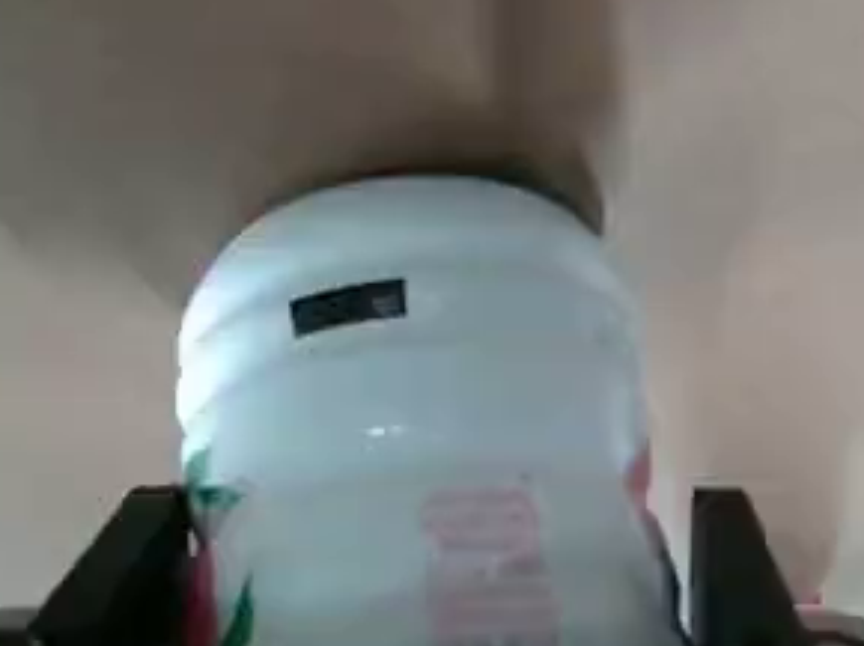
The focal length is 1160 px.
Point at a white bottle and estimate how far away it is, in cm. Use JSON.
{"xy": [433, 623], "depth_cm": 11.9}
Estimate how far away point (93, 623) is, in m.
0.113
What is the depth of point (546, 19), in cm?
13.2
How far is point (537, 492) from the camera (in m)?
0.129
